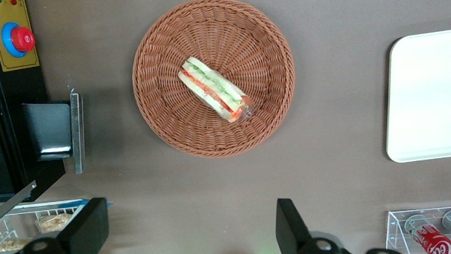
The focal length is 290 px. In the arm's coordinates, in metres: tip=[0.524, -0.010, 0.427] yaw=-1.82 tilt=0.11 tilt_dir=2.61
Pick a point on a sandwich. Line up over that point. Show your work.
Sandwich: at (216, 88)
Where the gripper would land: (212, 89)
Error right in the image ≈ 0.006 m
Error up in the image ≈ 0.001 m
Image right, in the arm's axes = (cos(yaw), sin(yaw)) = (cos(-1.82), sin(-1.82)) = (-0.247, -0.969)
Image up, in the arm's axes = (-sin(yaw), cos(yaw)) = (0.969, -0.247)
Move = error right × image right + error up × image up = 0.006 × (-0.247, -0.969) + 0.001 × (0.969, -0.247) = (-0.001, -0.006) m
New position = tip + move = (0.524, -0.010) + (-0.001, -0.006) = (0.523, -0.016) m
Length of the move = √((-0.001)² + (-0.006)²) = 0.006 m
Already lined up (within 0.02 m)? 0.006 < 0.02, so yes
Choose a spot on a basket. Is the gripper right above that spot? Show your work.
Basket: at (162, 114)
Where the gripper would land: (212, 89)
Error right in the image ≈ -0.103 m
Error up in the image ≈ -0.060 m
Image right, in the arm's axes = (cos(yaw), sin(yaw)) = (cos(-1.82), sin(-1.82)) = (-0.247, -0.969)
Image up, in the arm's axes = (-sin(yaw), cos(yaw)) = (0.969, -0.247)
Move = error right × image right + error up × image up = -0.103 × (-0.247, -0.969) + (-0.060) × (0.969, -0.247) = (-0.033, 0.115) m
New position = tip + move = (0.524, -0.010) + (-0.033, 0.115) = (0.491, 0.105) m
Length of the move = √((-0.033)² + 0.115²) = 0.120 m
Lined up (within 0.02 m)? 0.120 ≥ 0.02, so no
